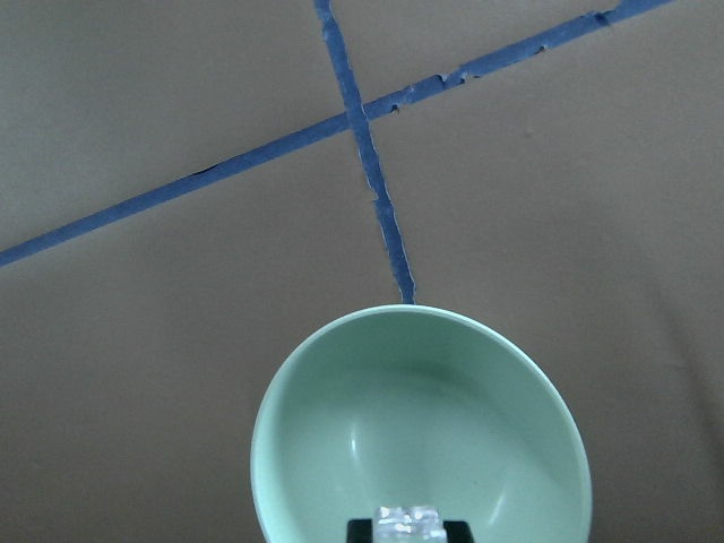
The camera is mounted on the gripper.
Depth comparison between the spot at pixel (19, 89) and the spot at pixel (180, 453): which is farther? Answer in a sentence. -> The spot at pixel (19, 89) sits farther back.
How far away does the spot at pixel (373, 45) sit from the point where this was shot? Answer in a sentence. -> The camera is 28.3 cm from the spot at pixel (373, 45).
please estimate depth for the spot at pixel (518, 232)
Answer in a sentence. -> I'd say 25.6 cm.
